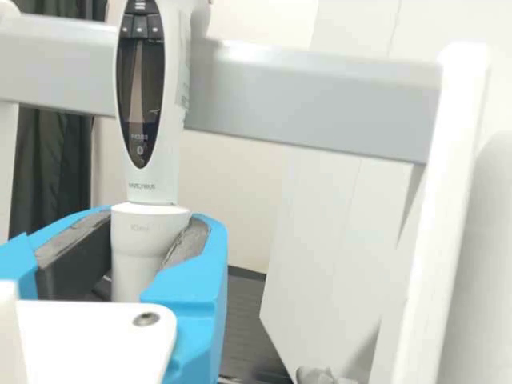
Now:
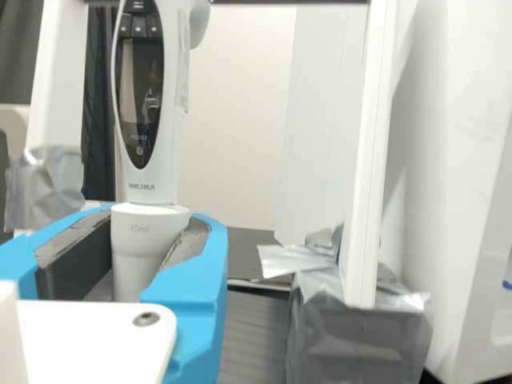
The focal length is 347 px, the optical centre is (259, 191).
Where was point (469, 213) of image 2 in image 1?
out of view
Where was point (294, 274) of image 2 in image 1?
out of view
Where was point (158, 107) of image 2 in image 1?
moved
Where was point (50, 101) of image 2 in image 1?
out of view
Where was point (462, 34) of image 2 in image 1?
out of view
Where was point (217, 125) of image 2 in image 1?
[207, 139]
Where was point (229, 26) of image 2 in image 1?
[227, 29]
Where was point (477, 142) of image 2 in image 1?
out of view
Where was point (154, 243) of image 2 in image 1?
moved
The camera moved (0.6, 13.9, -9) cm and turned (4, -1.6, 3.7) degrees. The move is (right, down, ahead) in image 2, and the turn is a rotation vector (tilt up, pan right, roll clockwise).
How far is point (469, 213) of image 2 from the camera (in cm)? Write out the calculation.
Same point in image 1: out of view, so can't triangulate
Depth by eye: about 25.7 cm
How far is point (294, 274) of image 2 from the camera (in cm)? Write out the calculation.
Same point in image 1: out of view, so can't triangulate
Depth by eye: about 30.1 cm
